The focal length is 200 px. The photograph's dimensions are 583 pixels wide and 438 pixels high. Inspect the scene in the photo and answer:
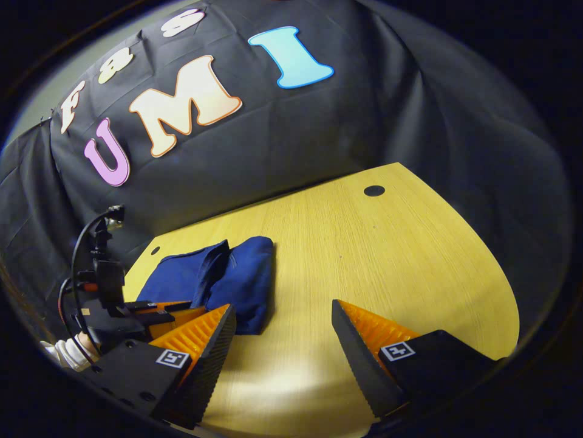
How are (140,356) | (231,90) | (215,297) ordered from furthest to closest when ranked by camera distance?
(231,90)
(215,297)
(140,356)

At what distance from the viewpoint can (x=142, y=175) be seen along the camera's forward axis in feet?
2.024

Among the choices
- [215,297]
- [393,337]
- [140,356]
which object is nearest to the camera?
[140,356]

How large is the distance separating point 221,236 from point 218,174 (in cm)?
24.1

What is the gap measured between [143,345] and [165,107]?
2.430 feet

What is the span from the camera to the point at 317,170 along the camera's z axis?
0.646 metres

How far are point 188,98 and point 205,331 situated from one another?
699mm

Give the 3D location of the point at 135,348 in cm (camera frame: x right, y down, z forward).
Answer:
(-7.3, 6.8, 5.1)

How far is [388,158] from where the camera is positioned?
622mm

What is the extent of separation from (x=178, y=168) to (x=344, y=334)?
0.731 metres

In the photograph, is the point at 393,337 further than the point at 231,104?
No

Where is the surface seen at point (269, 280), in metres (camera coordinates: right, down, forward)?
(-0.042, 0.133, 0.370)

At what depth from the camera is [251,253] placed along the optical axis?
0.412 metres

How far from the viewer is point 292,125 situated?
1.803ft

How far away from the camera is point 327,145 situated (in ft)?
1.942

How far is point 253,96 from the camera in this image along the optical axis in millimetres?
489

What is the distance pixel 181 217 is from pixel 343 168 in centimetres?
66.1

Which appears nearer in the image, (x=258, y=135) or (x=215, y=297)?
(x=215, y=297)

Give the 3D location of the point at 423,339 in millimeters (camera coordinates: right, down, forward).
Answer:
(71, 66, 67)

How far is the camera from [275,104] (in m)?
0.507

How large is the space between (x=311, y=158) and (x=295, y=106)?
19.7 centimetres

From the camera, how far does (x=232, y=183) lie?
665mm

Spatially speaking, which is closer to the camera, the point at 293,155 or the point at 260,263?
the point at 260,263
